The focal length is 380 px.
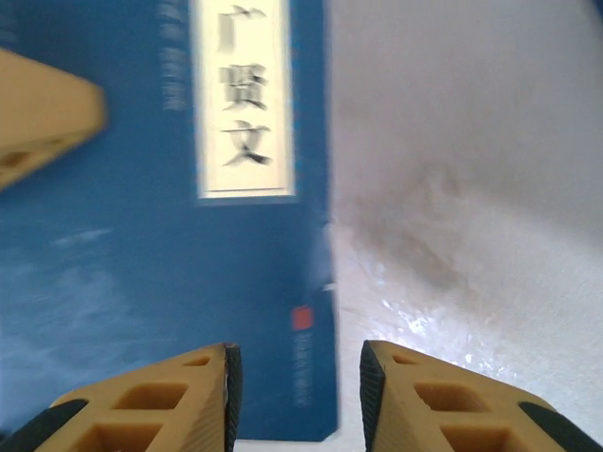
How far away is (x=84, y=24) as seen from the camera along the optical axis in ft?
0.417

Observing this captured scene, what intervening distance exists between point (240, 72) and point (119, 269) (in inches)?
3.10

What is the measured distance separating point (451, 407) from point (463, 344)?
0.420ft

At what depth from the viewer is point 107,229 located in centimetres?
13.0

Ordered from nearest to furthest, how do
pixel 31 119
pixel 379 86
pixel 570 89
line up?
1. pixel 31 119
2. pixel 570 89
3. pixel 379 86

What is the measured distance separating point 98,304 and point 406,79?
7.90 inches

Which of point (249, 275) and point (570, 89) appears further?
point (570, 89)

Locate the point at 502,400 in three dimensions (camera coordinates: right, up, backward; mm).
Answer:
(34, -30, -64)

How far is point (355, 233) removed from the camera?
23.7 cm

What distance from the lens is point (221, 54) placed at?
122 millimetres

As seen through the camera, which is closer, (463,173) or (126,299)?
(126,299)

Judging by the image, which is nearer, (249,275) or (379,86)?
(249,275)

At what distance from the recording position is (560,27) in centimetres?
17.4

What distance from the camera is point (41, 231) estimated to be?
13.1cm

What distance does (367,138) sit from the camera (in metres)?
0.239

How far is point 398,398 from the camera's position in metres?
0.065

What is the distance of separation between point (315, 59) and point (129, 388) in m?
0.103

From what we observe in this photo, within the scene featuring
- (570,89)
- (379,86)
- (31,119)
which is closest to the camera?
(31,119)

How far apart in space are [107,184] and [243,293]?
6.1cm

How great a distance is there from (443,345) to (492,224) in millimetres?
67

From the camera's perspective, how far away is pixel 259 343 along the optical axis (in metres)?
0.125

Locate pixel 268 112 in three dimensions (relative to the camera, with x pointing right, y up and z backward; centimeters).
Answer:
(-1.1, 3.7, -12.1)

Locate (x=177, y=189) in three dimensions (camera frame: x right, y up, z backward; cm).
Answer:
(-4.2, 1.2, -12.7)
